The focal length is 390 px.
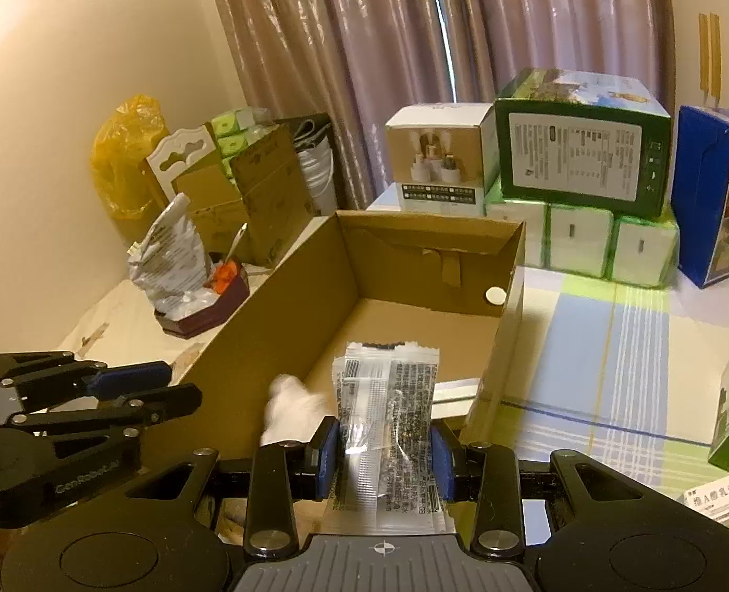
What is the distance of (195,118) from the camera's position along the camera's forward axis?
1615mm

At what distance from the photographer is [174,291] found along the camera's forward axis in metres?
1.063

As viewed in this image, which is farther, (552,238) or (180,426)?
(552,238)

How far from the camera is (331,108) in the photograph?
60.10 inches

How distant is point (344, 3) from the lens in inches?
47.73

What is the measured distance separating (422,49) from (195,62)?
107.9 cm

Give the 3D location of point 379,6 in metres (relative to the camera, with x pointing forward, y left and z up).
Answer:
(1.198, -0.040, 1.126)

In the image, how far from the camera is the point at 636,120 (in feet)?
0.993

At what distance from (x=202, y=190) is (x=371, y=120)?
2.598ft

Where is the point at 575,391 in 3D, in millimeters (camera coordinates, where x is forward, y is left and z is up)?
(331, -205, -90)

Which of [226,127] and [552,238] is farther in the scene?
[226,127]

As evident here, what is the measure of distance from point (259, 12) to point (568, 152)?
1.709 meters

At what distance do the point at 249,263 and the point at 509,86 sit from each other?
3.291 feet

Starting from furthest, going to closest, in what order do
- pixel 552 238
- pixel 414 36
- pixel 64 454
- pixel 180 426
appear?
pixel 414 36 → pixel 552 238 → pixel 180 426 → pixel 64 454

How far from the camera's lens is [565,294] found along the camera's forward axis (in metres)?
0.434

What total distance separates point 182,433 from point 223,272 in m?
0.895

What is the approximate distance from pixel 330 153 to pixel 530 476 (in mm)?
1630

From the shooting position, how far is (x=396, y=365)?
0.146 metres

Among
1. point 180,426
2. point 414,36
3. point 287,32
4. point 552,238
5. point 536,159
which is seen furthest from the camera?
point 287,32

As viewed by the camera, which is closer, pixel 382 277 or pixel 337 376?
pixel 337 376

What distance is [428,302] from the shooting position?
460 millimetres

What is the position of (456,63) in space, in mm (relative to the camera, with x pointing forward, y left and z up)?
(1208, -319, 857)

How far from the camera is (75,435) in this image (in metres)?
0.117
